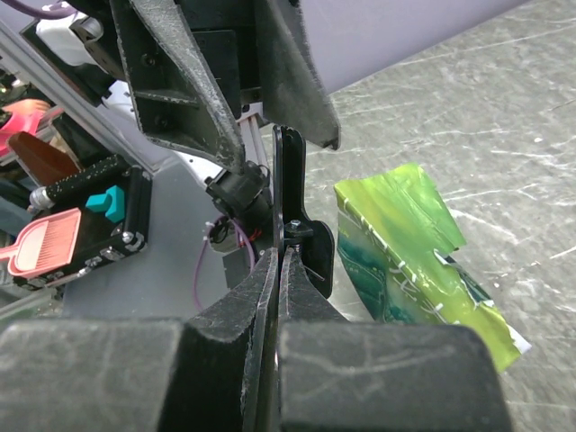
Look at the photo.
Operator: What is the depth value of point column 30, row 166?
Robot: 798 mm
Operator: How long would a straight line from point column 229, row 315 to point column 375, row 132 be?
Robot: 653 mm
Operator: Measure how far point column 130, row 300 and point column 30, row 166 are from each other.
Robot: 418 mm
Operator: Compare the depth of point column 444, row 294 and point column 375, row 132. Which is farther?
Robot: point column 375, row 132
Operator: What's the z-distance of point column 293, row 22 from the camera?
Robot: 172 mm
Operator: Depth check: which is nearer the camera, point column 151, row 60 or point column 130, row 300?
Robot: point column 151, row 60
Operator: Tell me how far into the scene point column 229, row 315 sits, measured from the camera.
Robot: 80 mm
